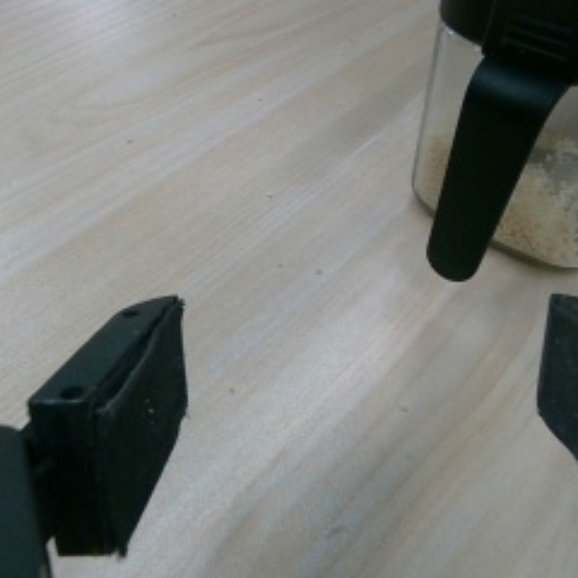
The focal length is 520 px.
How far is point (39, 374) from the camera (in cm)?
15.1
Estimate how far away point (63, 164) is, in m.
0.208
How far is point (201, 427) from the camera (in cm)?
14.2
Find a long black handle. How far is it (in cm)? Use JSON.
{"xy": [511, 95], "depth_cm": 11.4}
